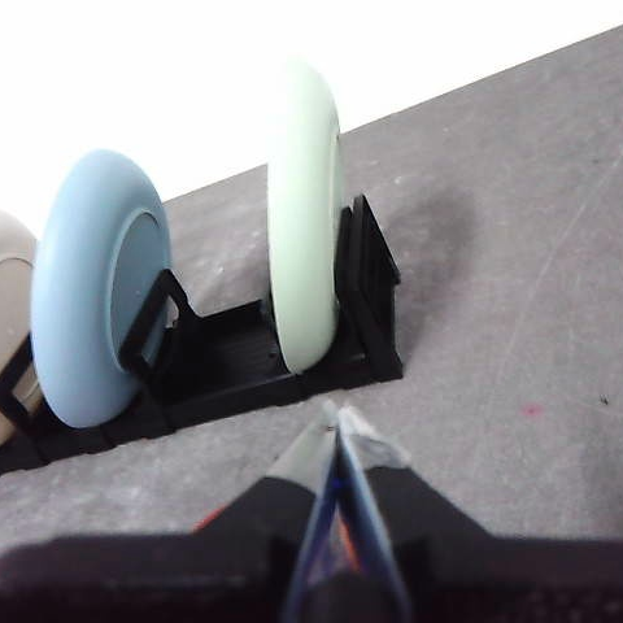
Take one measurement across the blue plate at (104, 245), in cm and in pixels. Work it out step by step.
Actual size: about 18.3 cm
Edges: (62, 419), (128, 159)
Apparent size = sqrt((128 - 62)^2 + (419 - 159)^2) = 268 px
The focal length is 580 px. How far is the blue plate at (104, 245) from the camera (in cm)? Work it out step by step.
Depth = focal length * actual size / apparent size = 580 * 18.3 / 268 = 39.6 cm
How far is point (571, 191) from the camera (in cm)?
46.1
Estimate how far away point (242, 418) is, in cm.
42.0
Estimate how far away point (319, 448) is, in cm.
10.6
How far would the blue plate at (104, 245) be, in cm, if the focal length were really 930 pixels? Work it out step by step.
Depth = focal length * actual size / apparent size = 930 * 18.3 / 268 = 63.5 cm
